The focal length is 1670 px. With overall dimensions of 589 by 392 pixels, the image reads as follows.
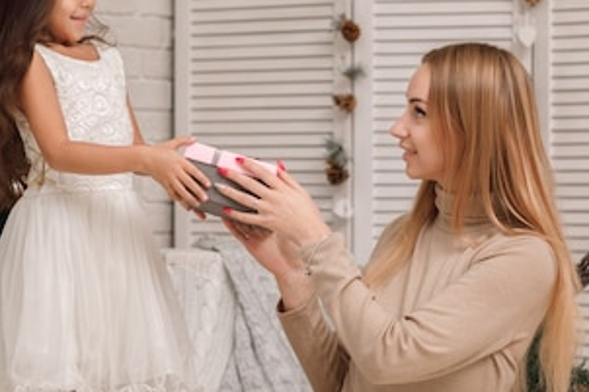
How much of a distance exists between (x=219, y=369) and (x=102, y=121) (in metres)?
0.97

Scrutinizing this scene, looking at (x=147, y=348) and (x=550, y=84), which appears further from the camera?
(x=550, y=84)

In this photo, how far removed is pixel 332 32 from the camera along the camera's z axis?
15.8 ft

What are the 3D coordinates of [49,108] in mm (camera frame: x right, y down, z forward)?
(-476, -171, 3237)

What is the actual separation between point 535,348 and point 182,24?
1.81m

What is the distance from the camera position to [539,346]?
336cm

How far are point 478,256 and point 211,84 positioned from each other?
217 centimetres

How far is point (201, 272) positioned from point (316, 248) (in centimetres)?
143

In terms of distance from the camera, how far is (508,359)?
292 cm

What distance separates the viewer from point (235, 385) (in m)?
4.09

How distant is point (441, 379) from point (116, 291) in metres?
0.75

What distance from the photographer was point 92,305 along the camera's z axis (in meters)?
3.26

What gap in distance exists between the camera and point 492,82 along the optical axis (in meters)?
2.91

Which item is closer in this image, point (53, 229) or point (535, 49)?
point (53, 229)

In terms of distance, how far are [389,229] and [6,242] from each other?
2.57 ft

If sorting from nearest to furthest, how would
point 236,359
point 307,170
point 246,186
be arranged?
point 246,186, point 236,359, point 307,170

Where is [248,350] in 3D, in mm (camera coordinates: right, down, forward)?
(-113, 380, 4121)

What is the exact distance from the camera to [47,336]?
10.5ft

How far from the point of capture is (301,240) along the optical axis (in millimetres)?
2818

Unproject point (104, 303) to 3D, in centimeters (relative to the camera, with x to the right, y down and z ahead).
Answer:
(-37, 21, 327)

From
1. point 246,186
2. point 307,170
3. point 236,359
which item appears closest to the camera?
point 246,186

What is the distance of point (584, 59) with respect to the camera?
4.64 meters
